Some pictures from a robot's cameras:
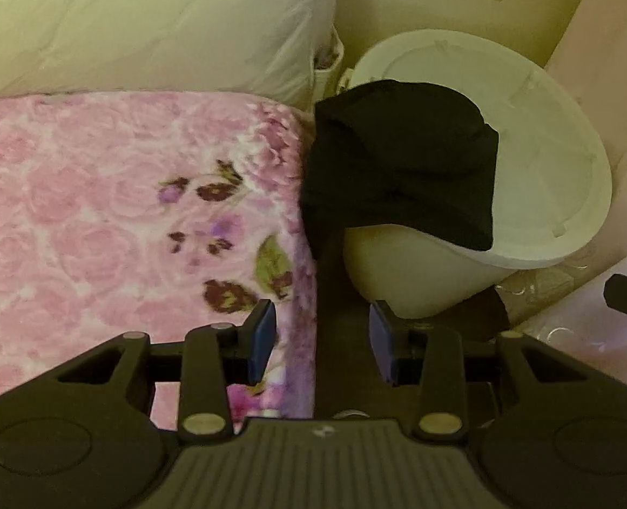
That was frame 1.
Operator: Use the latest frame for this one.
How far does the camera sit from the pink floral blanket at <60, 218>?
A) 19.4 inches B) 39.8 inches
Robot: A)
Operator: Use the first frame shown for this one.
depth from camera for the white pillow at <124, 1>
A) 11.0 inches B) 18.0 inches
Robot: B)
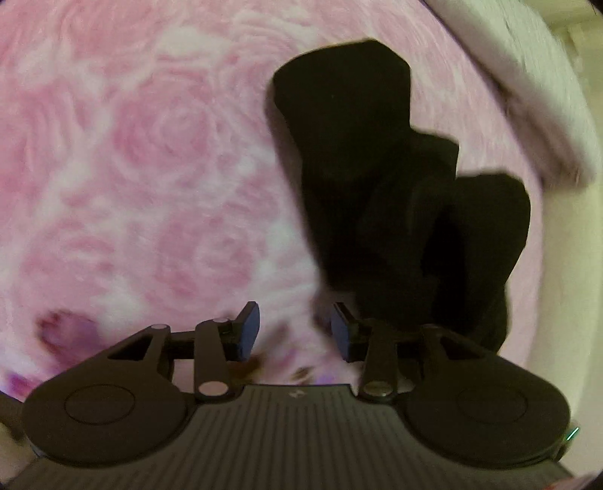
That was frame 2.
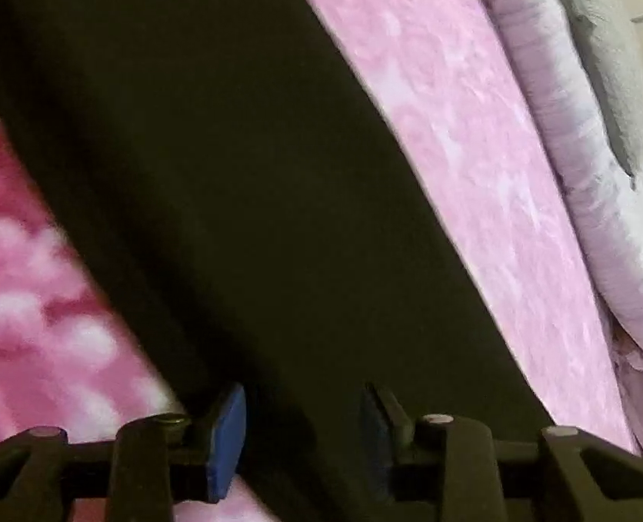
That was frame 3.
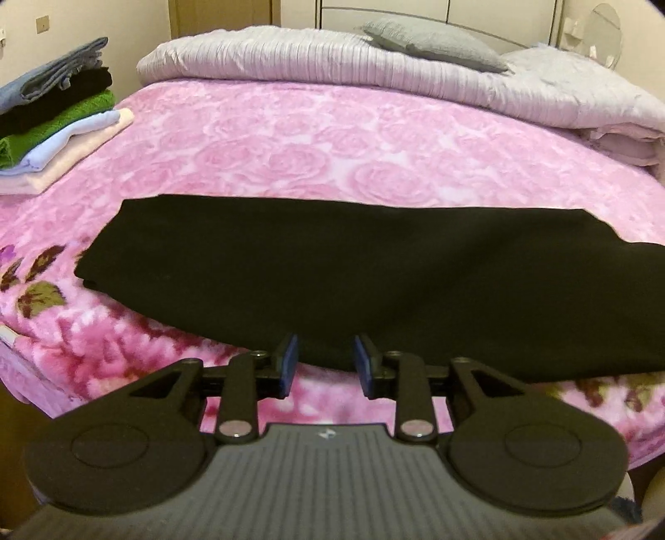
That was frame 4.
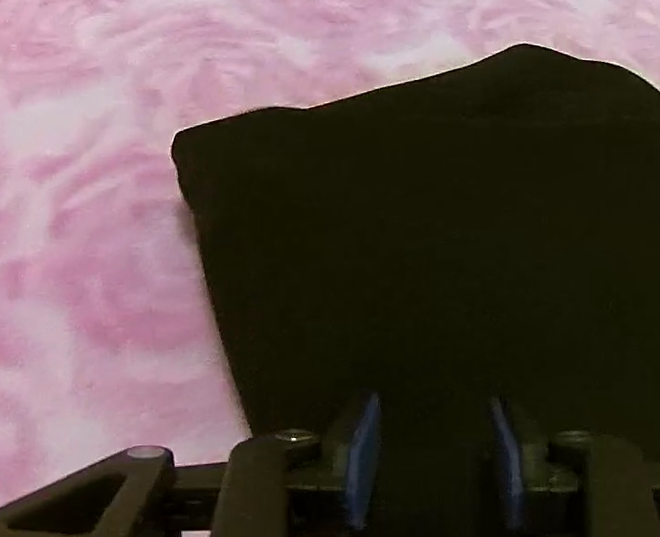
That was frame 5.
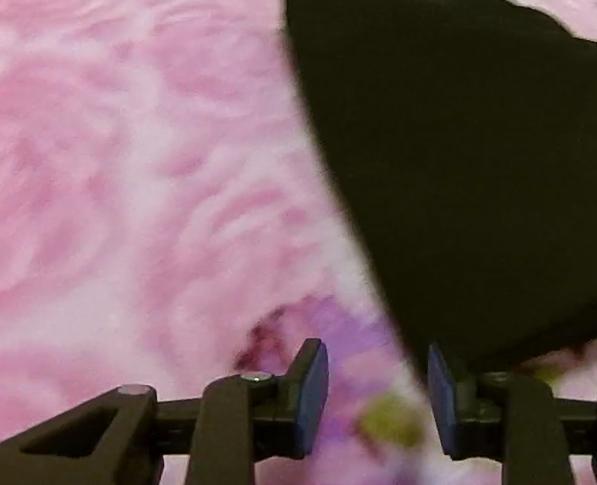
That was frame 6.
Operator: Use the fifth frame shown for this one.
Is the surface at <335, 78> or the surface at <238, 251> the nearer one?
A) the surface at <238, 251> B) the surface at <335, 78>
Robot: A)
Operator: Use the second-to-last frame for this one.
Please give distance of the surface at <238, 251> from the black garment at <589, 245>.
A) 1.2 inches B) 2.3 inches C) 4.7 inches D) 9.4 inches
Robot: C)
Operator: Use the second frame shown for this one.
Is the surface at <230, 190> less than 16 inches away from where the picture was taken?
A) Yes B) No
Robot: A)
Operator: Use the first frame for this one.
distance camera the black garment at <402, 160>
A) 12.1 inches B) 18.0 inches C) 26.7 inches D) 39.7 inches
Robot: B)
